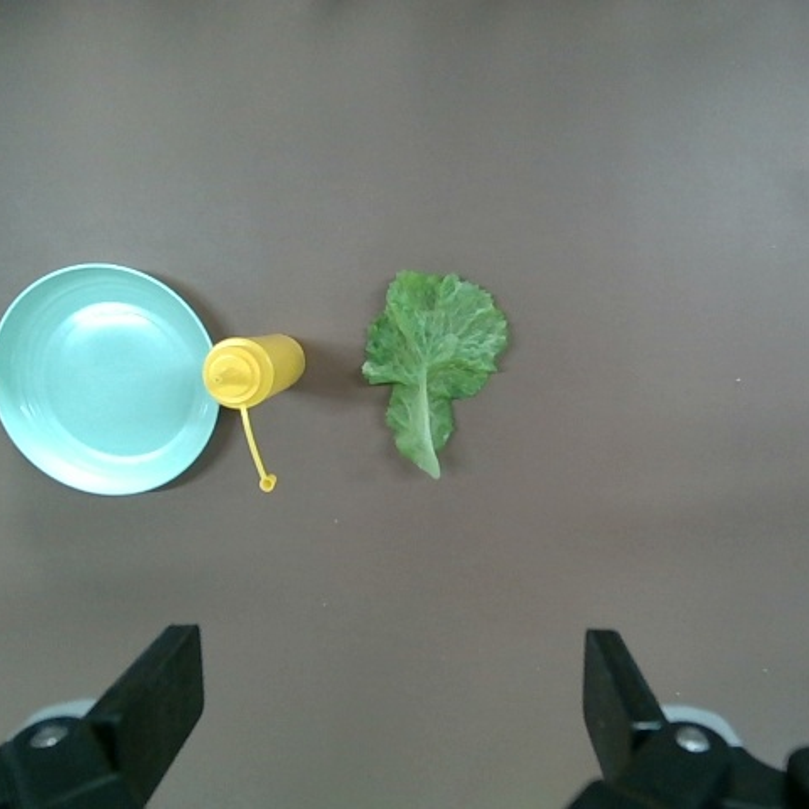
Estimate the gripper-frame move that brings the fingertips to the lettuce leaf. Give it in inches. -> right: 0.3, up: 2.2 and forward: 15.6
